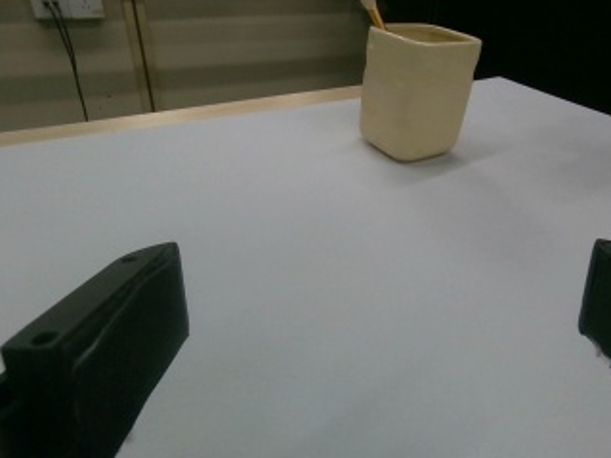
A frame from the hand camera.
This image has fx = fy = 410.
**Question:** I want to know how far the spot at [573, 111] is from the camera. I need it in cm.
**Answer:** Depth: 55 cm.

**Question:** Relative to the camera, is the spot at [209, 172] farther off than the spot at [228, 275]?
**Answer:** Yes

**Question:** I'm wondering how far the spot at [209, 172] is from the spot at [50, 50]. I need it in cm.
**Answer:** Roughly 119 cm.

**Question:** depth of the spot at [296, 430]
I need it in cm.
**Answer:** 18 cm, roughly.

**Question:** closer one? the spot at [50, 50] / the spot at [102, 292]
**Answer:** The nearer one is the spot at [102, 292].

